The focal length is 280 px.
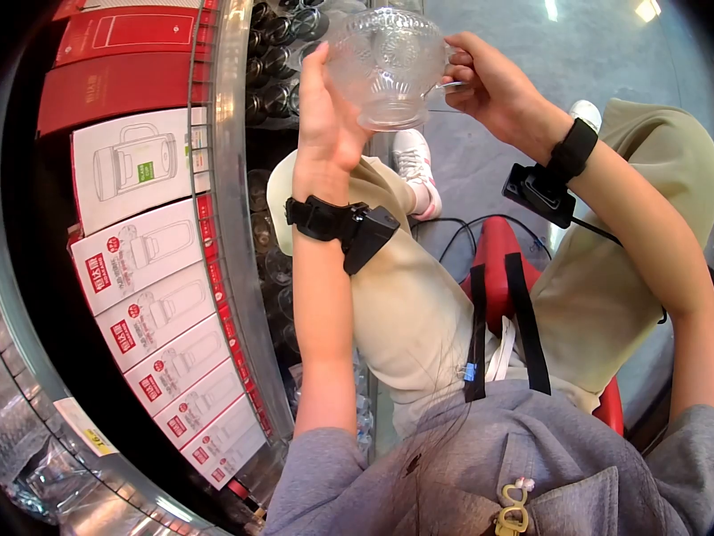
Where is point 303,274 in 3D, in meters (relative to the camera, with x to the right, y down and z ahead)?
(-0.052, 0.006, 0.264)

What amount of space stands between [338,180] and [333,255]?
2.70 inches

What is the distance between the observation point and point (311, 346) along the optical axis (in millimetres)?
291

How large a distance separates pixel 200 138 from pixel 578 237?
0.48m

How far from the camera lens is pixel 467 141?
64.5 centimetres

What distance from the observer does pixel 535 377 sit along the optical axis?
29.1 centimetres

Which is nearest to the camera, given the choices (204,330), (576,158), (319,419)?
(576,158)

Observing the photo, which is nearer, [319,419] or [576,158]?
[576,158]

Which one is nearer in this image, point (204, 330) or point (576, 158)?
point (576, 158)

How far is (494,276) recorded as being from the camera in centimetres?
44.5

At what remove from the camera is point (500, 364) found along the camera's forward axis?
1.063 feet

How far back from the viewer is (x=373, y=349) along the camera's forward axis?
1.169ft

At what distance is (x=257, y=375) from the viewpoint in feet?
1.45

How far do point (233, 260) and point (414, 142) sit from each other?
1.779 feet

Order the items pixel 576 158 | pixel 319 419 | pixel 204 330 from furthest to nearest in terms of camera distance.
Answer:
pixel 204 330 > pixel 319 419 > pixel 576 158

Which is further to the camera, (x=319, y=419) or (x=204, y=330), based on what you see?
(x=204, y=330)

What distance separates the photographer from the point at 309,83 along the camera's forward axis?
17.5 centimetres

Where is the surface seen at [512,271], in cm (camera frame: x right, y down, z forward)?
(26.7, 0.2, 41.7)

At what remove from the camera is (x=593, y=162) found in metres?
0.14

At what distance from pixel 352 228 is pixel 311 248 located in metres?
0.04

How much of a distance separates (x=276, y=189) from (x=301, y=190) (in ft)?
0.32

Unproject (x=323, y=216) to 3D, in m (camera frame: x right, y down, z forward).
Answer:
(-0.028, -0.043, 0.229)

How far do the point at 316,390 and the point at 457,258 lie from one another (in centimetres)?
61.2
